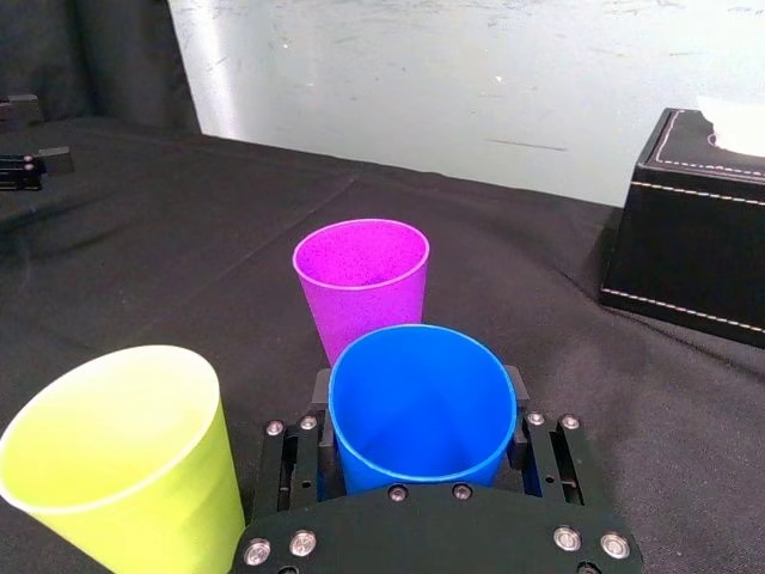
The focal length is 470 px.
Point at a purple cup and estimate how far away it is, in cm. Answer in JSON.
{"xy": [362, 268], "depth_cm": 25.6}
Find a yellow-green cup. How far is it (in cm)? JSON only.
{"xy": [115, 457], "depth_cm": 17.5}
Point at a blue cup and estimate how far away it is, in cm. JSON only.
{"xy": [423, 397], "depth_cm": 19.1}
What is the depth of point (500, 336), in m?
0.286
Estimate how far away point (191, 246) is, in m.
0.398
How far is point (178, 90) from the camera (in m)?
0.857
